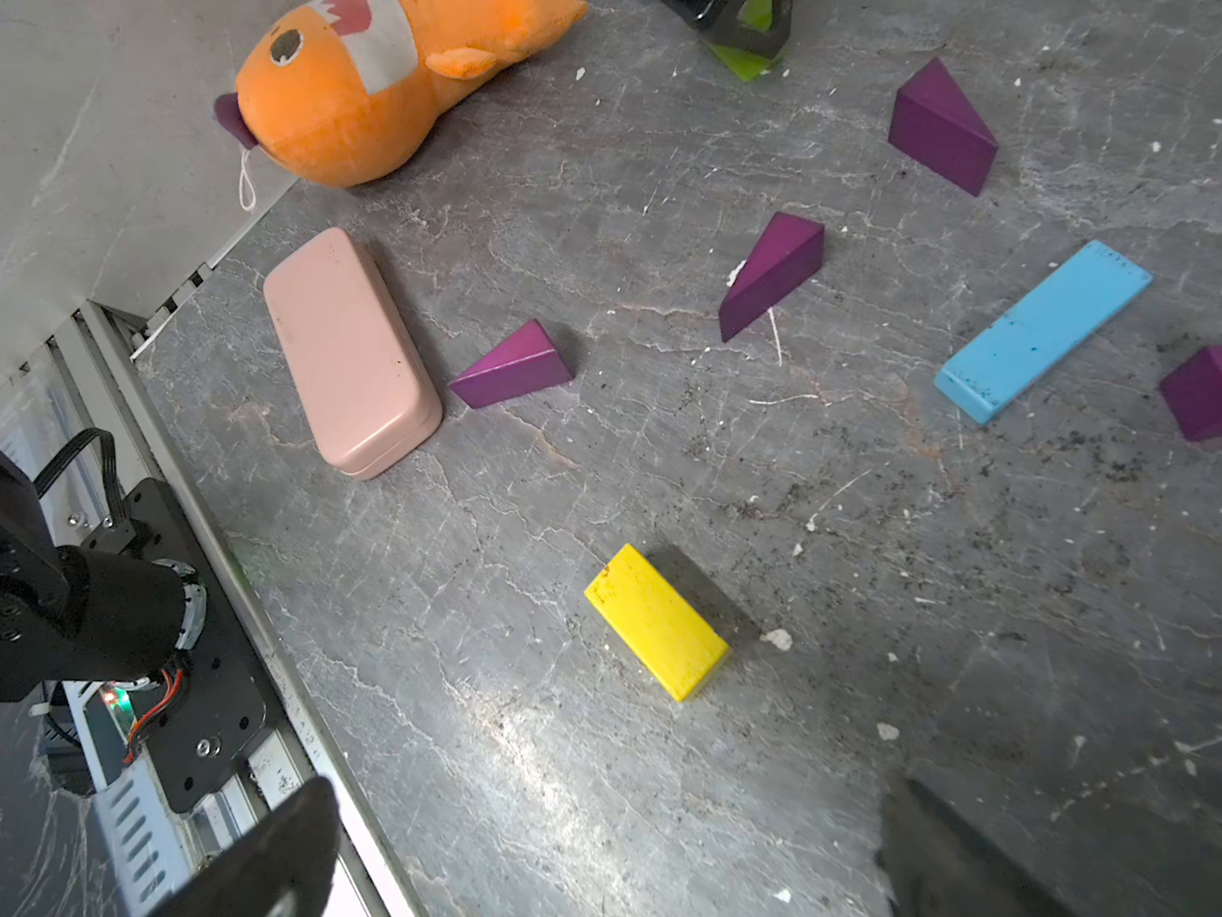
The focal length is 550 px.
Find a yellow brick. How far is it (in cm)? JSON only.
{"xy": [641, 605], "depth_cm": 23.1}
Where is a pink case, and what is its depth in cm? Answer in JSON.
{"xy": [364, 384], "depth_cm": 31.1}
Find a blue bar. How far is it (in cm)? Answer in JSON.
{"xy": [1097, 282], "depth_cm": 23.7}
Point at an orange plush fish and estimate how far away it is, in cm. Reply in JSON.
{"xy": [352, 76], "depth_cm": 33.1}
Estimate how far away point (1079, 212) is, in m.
0.264
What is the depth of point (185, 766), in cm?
28.7
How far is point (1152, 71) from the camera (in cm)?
27.5
